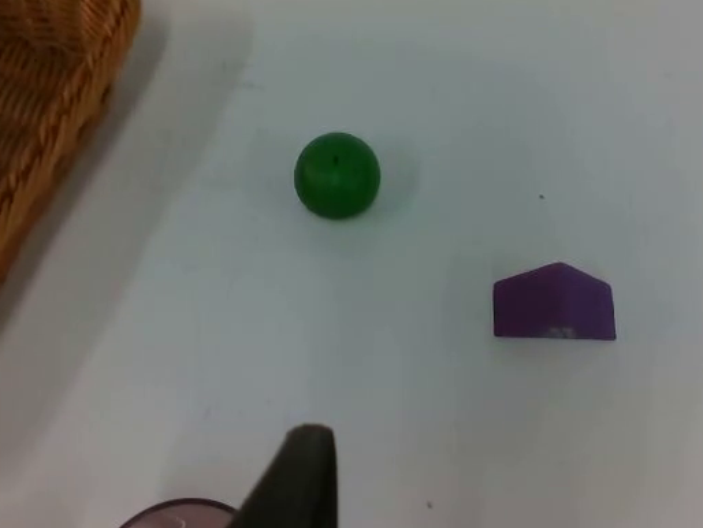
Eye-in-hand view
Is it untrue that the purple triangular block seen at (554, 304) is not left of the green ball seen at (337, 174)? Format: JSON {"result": "no"}
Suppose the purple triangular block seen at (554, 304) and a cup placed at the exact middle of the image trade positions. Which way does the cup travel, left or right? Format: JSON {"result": "right"}
